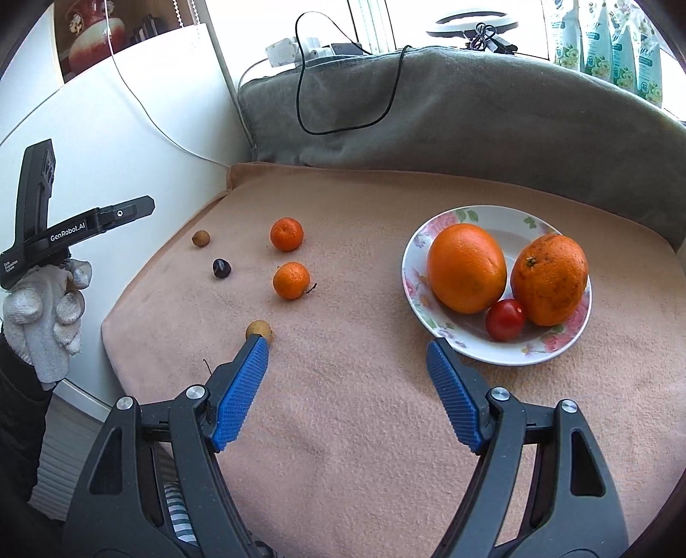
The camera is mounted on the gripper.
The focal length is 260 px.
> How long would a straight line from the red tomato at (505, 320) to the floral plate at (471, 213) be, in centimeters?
roughly 13.8 cm
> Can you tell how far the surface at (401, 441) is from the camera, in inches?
About 5.9 in from the camera.
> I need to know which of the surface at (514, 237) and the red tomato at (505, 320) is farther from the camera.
The surface at (514, 237), it's more distant.
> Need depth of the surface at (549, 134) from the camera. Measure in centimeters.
Approximately 21.2 cm.
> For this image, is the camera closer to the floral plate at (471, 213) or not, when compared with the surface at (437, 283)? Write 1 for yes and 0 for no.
0
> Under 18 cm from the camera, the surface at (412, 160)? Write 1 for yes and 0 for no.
0
